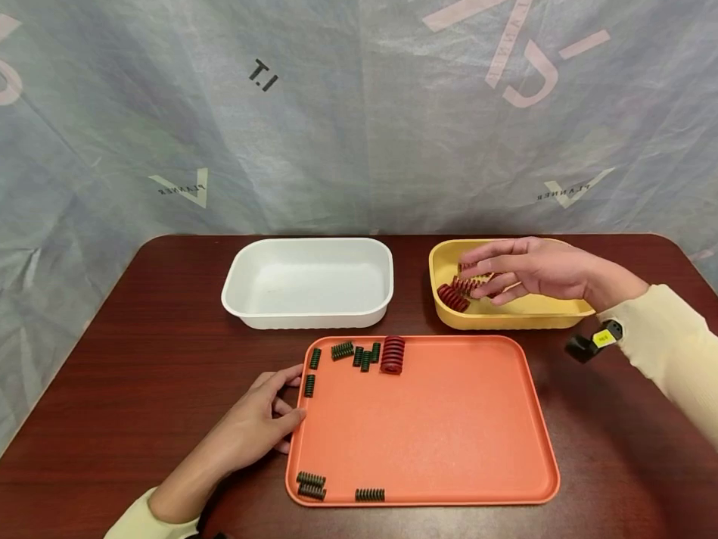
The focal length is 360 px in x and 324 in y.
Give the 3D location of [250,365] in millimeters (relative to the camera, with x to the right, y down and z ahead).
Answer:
(-150, 150, 517)

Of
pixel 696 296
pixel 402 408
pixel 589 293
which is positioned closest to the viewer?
pixel 589 293

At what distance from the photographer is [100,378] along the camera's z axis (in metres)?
0.519

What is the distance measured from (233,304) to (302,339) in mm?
116

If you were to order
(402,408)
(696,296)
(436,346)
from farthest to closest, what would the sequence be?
1. (696,296)
2. (436,346)
3. (402,408)

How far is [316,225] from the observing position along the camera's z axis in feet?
2.197

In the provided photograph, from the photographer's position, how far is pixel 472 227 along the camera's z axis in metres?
0.657

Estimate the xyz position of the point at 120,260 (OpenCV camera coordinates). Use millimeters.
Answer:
(-406, -18, 654)

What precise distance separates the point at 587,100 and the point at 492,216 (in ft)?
0.796

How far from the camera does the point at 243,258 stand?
575 millimetres

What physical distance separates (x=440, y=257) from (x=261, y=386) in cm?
33.2

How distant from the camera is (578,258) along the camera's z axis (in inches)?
13.98

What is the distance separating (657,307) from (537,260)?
0.377 feet

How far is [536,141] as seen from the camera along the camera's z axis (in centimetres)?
46.8

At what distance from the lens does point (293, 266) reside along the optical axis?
0.608m

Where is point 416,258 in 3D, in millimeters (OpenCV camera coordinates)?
(105, -23, 644)

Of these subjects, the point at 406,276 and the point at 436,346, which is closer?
the point at 436,346

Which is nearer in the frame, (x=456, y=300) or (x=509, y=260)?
(x=509, y=260)

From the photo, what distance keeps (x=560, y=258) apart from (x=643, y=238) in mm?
452

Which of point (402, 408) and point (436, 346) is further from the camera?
point (436, 346)

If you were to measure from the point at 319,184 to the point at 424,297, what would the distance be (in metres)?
0.264

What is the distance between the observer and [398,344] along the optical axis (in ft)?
1.619

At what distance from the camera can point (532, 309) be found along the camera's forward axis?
54.2cm
